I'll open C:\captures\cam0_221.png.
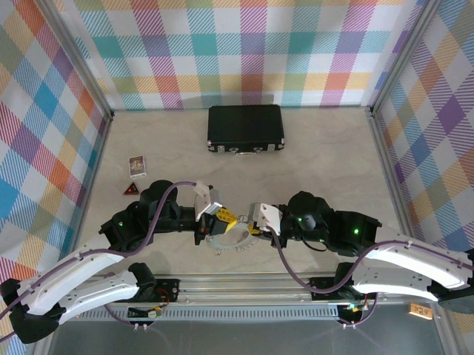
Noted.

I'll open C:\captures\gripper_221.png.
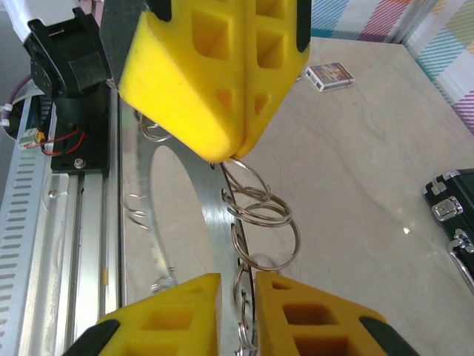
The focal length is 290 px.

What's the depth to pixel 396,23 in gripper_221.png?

0.778 m

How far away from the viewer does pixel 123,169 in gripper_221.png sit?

0.400 m

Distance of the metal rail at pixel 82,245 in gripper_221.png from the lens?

0.337 m

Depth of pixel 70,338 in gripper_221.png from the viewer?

0.289 m

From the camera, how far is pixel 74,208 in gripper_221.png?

0.359 m

